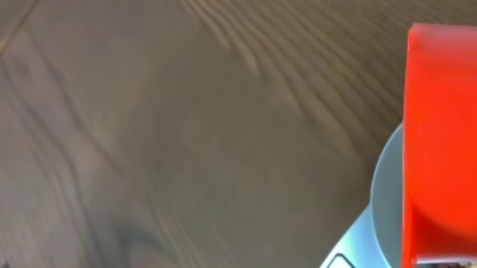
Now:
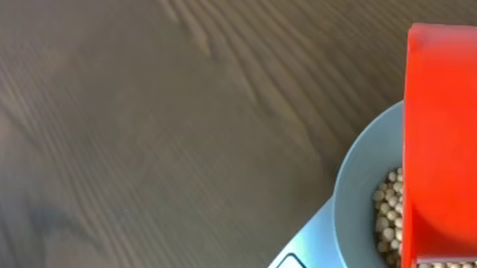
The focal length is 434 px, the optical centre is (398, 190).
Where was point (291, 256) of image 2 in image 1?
[339, 256]
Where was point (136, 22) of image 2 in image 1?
[195, 53]
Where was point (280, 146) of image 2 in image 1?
[326, 154]
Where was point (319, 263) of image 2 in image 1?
[365, 261]
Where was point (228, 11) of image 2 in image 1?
[273, 34]
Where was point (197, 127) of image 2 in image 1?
[252, 143]
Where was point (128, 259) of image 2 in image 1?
[198, 267]
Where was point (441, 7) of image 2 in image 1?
[471, 6]
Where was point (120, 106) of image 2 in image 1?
[185, 129]
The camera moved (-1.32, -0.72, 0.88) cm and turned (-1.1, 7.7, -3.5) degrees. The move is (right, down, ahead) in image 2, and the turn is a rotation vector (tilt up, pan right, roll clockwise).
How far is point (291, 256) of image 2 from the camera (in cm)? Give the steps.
Same point in image 1: (339, 256)
Lens distortion: small
With the camera's turn undone = (339, 256) rotated by (1.1, -7.7, 3.5) degrees = (275, 244)
Parallax in x = 275 − 291 = -16 px
Pixels from centre = 275 − 398 = -123 px
Depth = (focal length × move right − pixels from centre × move ahead) / parallax = (434 × (-1.32) − (-123) × 0.88) / (-16) = (-572.88 − (-108.24)) / (-16) = -464.64 / (-16) = 29.0 cm
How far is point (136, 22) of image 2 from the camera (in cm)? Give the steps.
Same point in image 1: (195, 53)
Lens distortion: small
With the camera's turn undone = (195, 53) rotated by (1.1, -7.7, 3.5) degrees = (127, 18)
Parallax in x = 127 − 136 = -9 px, too small to triangulate
Depth ≈ 42.4 cm
